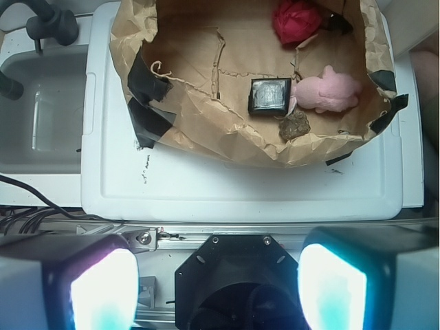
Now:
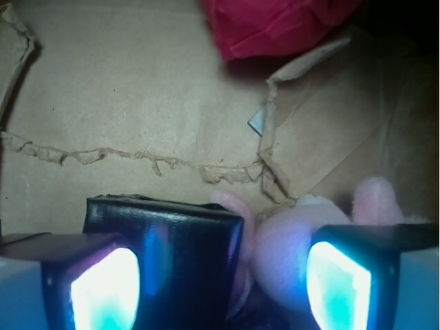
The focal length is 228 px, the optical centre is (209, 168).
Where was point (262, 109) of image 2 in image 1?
[294, 58]
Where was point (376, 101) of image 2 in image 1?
[332, 52]
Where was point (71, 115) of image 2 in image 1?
[235, 64]
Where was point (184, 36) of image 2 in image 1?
[267, 37]
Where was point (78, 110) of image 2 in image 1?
[237, 62]
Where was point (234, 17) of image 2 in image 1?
[286, 32]
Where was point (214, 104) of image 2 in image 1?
[279, 57]
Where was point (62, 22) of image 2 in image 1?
[226, 35]
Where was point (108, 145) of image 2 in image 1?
[248, 72]
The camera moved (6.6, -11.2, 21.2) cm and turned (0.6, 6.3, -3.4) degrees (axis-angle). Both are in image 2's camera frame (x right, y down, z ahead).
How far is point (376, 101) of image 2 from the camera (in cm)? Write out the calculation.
In image 1: (332, 52)
Lens distortion: too large to triangulate
Depth ≈ 9.4 cm
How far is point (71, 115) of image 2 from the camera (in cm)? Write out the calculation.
In image 1: (235, 64)
Lens distortion: too large to triangulate
Depth ≈ 9.0 cm
